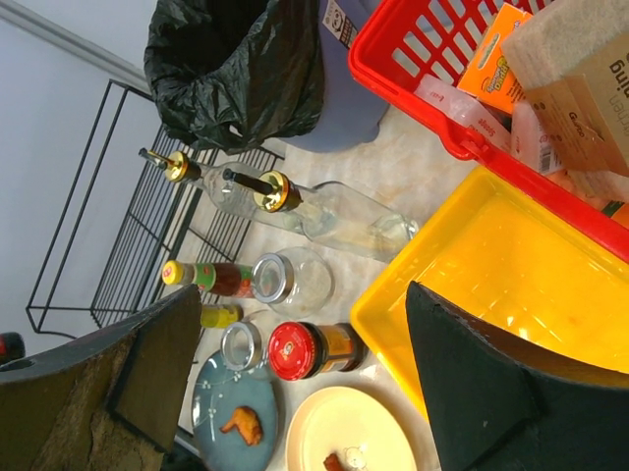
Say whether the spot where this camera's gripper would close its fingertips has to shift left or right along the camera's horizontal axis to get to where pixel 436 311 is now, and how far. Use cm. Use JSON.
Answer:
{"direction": "right", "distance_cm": 4.0}

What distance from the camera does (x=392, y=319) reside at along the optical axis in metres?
0.510

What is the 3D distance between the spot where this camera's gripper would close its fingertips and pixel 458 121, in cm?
24.4

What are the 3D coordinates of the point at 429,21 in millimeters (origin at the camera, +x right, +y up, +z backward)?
(100, 189, -331)

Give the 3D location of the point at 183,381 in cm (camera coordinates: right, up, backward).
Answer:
(-4.3, -4.7, -12.5)

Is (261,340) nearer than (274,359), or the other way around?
(274,359)

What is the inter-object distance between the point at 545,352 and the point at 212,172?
1.368 ft

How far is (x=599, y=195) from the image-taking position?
306 millimetres

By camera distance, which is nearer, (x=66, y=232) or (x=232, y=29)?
(x=232, y=29)

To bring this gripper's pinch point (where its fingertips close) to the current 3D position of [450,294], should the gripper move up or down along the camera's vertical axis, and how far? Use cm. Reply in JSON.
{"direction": "down", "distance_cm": 4.9}

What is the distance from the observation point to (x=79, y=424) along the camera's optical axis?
0.069 metres

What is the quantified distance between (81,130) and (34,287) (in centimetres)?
33.2

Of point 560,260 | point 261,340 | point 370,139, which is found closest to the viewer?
point 560,260

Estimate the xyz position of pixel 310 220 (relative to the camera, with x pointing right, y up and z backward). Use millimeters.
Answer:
(-4, 17, -364)

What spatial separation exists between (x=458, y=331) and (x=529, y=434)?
3.2cm

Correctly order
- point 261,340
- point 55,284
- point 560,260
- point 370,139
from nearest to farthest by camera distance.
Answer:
point 560,260 → point 261,340 → point 370,139 → point 55,284

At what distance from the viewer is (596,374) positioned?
0.219 feet

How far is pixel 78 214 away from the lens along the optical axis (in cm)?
80.1

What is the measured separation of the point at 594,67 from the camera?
10.20 inches

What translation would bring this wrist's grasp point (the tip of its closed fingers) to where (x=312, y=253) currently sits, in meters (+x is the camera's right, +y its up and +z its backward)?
(0.000, -0.002, -0.413)

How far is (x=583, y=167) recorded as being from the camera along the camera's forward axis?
0.976ft

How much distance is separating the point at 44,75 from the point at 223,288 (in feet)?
1.900

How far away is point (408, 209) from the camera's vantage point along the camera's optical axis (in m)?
0.530

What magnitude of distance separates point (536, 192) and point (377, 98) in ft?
1.150

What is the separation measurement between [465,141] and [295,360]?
0.298 m

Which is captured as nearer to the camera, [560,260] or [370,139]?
[560,260]

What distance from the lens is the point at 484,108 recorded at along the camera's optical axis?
32.7 centimetres
